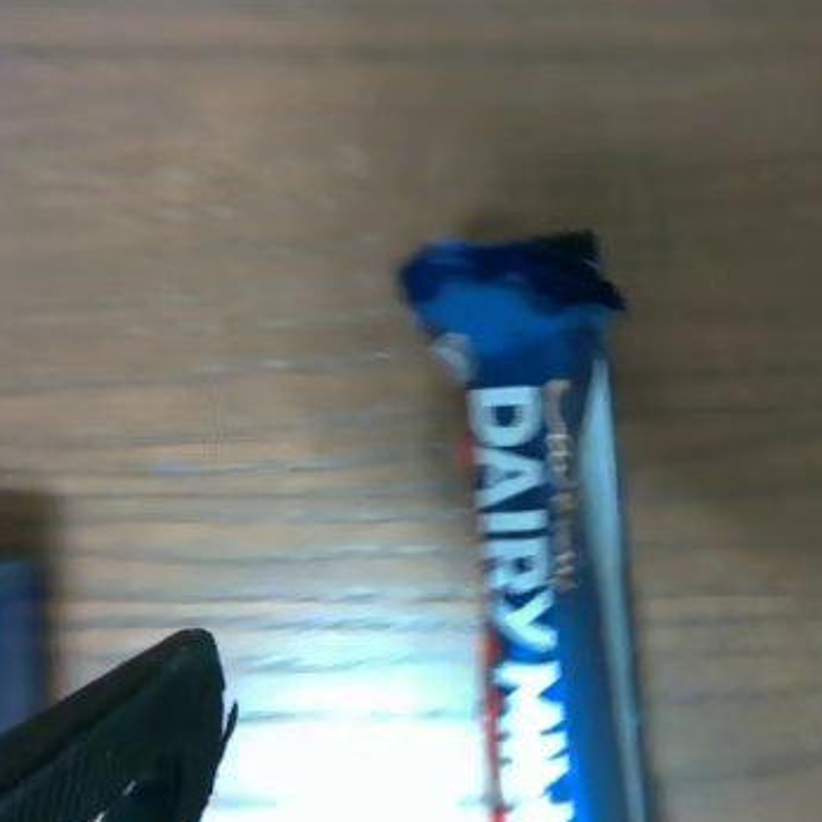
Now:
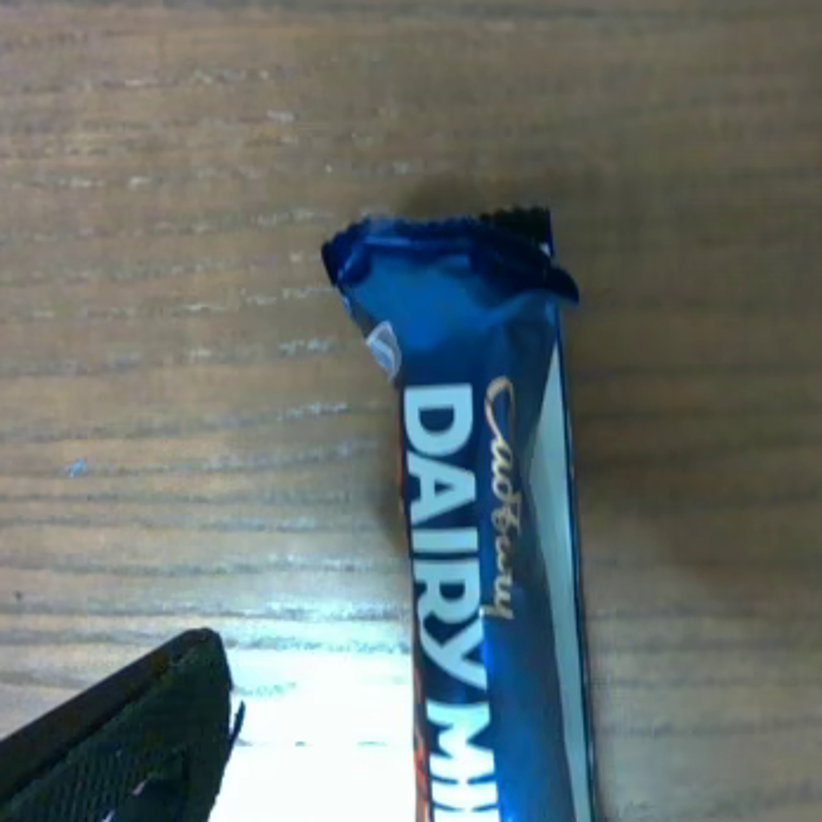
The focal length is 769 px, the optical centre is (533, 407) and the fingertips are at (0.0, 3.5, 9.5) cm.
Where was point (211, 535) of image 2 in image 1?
[294, 526]
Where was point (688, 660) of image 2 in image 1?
[725, 632]
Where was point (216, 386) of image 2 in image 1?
[295, 392]
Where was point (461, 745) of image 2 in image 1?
[532, 700]
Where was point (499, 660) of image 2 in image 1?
[563, 626]
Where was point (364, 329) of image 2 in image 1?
[429, 338]
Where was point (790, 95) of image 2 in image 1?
[807, 119]
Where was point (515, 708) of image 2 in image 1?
[577, 669]
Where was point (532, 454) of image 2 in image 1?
[584, 446]
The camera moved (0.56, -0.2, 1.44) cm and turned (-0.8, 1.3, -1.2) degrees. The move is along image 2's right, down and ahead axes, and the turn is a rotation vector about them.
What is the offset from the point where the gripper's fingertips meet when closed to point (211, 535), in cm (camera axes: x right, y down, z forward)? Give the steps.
Match in image 1: (294, 526)
Lens distortion: small
Without the rotation = (294, 526) rotated by (0.8, -1.3, 1.2) degrees = (273, 511)
Shift in x = 273 - 211 = 62 px
Pixels from centre = 273 - 533 = -260 px
Depth = (focal length * move right - pixels from centre * move ahead) / shift = (769 * 0.56 - (-260) * 1.44) / 62 = (430.64 - (-374.4)) / 62 = 805.04 / 62 = 13.0 cm
Right of the camera = (x - centre x) * depth / focal length = (211 - 533) * 13.0 / 769 = -5.4 cm
Down from the camera = (y - centre y) * depth / focal length = (535 - 407) * 13.0 / 769 = 2.2 cm
From the fingertips = (right, down, depth) - fingertips = (-5.4, 2.2, 13.0) - (0.0, 3.5, 9.5) = (-5.4, -1.3, 3.5) cm
Would the fingertips close on that exact spot? no
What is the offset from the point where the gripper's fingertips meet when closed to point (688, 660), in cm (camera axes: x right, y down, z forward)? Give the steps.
Match in image 1: (725, 632)
Lens distortion: small
Without the rotation = (725, 632) rotated by (0.8, -1.3, 1.2) degrees = (701, 623)
Shift in y = 623 - 660 = -37 px
Pixels from centre = 623 - 407 = 216 px
Depth = (focal length * move down - pixels from centre * move ahead) / shift = (769 * (-0.2) - 216 * 1.44) / (-37) = (-153.8 - 311.04) / (-37) = -464.84 / (-37) = 12.6 cm
Right of the camera = (x - centre x) * depth / focal length = (688 - 533) * 12.6 / 769 = 2.5 cm
Down from the camera = (y - centre y) * depth / focal length = (660 - 407) * 12.6 / 769 = 4.1 cm
From the fingertips = (right, down, depth) - fingertips = (2.5, 4.1, 12.6) - (0.0, 3.5, 9.5) = (2.5, 0.6, 3.1) cm
Would the fingertips close on that exact spot? no
